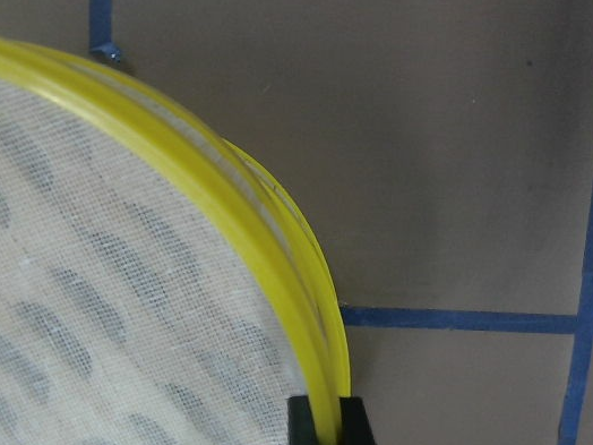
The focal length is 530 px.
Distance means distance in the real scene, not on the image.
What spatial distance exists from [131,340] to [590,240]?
22.2 cm

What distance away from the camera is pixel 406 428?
27.2 centimetres

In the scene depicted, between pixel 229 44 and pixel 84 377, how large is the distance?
0.157 m

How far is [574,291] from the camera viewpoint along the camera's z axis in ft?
0.873

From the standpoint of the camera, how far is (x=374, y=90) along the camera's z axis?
25.0 centimetres

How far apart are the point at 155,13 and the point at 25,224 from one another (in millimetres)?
129

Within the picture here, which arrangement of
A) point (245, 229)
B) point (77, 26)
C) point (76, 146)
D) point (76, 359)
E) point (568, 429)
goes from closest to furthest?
point (245, 229) → point (76, 146) → point (76, 359) → point (77, 26) → point (568, 429)

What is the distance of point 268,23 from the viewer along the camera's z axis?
244 mm

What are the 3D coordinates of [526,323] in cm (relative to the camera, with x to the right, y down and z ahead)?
(11.7, 5.1, 26.7)

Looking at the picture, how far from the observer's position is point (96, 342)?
16.9 cm

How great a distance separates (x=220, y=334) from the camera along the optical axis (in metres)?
0.163

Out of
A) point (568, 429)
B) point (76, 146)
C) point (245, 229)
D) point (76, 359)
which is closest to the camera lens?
point (245, 229)

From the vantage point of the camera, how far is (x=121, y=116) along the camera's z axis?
11.8 cm

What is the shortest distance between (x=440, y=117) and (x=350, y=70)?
48mm

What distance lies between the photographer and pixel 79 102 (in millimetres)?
118

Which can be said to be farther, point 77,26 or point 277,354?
point 77,26

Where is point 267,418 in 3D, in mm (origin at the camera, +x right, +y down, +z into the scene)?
(-9, 62, 166)

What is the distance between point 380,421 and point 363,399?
0.051ft

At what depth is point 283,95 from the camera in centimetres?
24.9

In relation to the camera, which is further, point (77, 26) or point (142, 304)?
point (77, 26)

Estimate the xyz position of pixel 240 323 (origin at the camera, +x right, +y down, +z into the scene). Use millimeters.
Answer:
(-17, 31, 160)

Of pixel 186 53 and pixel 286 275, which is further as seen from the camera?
pixel 186 53
